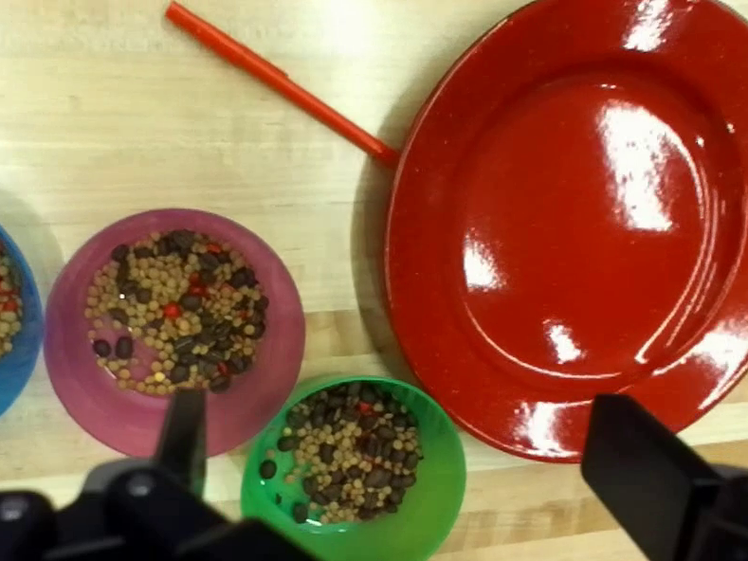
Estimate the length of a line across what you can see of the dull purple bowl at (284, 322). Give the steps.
Physical size ≈ 12.1 cm
Edges: (45, 333), (304, 333)
Size in pixels = 304 - 45 = 259 px
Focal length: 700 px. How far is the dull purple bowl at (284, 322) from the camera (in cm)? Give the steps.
Depth = focal length * physical size / size in pixels = 700 * 12.1 / 259 = 32.7 cm
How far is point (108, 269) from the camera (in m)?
0.336
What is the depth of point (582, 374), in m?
0.400
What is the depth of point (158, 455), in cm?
12.6
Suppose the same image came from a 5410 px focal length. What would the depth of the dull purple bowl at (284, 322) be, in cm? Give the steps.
Depth = focal length * physical size / size in pixels = 5410 * 12.1 / 259 = 252.7 cm
